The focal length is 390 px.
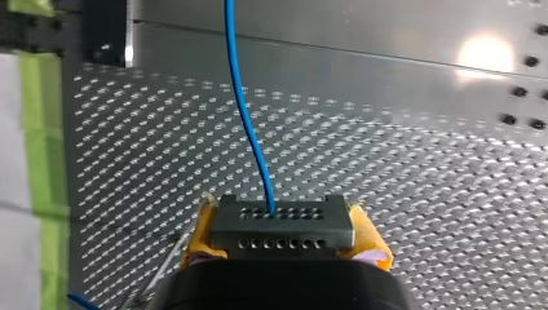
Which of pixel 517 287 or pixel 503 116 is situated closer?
pixel 503 116

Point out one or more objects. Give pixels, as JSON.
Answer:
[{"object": "blue cable", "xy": [250, 129]}, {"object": "black connector block", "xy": [282, 216]}]

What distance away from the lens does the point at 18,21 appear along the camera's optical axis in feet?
1.440

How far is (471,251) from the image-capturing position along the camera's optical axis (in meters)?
0.468

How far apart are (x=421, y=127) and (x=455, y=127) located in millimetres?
35

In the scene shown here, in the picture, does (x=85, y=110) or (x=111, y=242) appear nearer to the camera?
(x=85, y=110)

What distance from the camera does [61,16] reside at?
0.426m

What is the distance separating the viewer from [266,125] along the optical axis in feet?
1.457

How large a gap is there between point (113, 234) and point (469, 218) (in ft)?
1.467

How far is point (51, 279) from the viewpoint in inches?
21.96

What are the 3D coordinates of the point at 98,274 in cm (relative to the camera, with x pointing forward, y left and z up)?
(54.5, 24.6, -15.1)

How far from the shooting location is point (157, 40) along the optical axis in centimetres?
42.4

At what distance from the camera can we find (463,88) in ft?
1.327

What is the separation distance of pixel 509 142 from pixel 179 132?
0.367 meters

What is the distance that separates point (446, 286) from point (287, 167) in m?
0.251

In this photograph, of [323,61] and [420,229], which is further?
[420,229]

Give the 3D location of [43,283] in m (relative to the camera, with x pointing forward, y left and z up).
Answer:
(0.562, 0.335, -0.170)

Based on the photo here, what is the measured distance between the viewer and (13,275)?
571 mm
